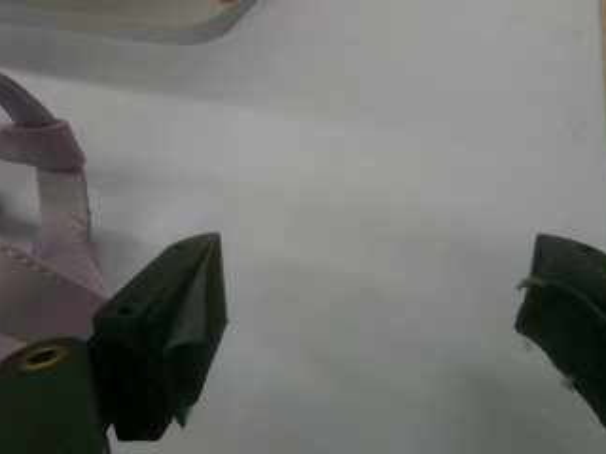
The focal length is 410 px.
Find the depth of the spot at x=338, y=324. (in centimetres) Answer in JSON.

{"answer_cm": 13.4}

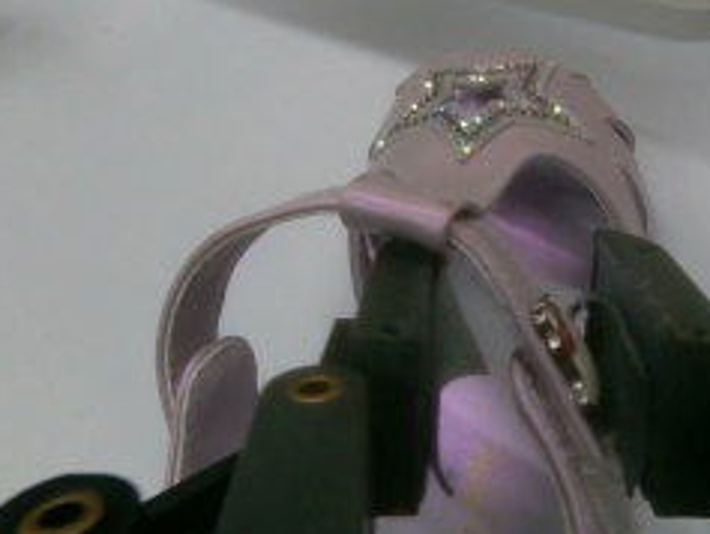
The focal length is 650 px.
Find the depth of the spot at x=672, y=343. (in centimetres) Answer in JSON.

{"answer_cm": 6.8}

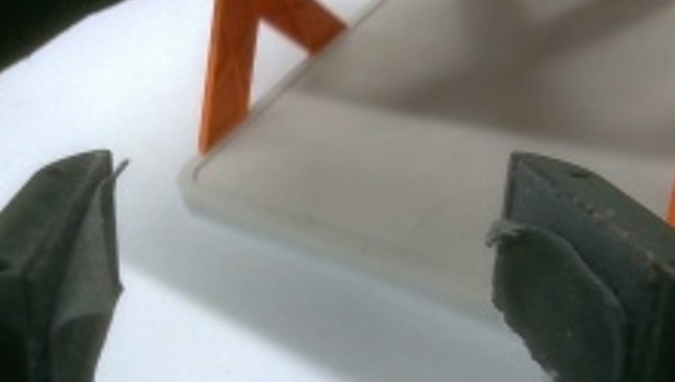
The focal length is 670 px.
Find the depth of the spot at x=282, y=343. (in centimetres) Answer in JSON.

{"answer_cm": 27.5}

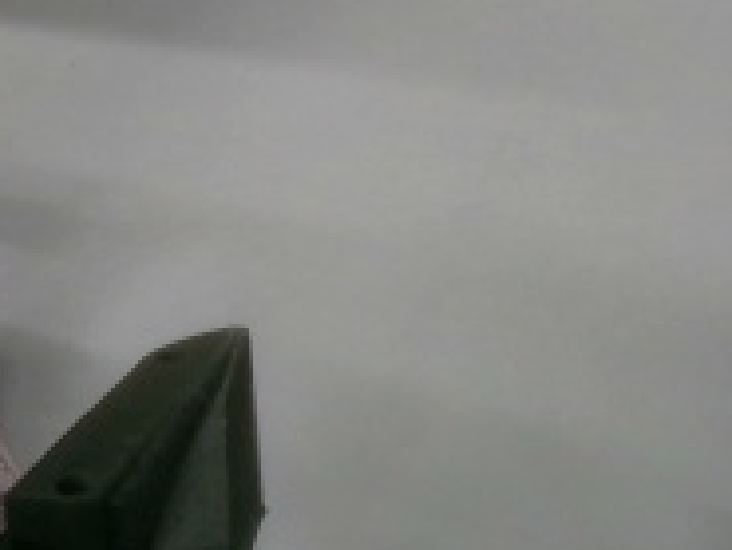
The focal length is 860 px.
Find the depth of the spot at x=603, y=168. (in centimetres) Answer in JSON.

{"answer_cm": 16.7}

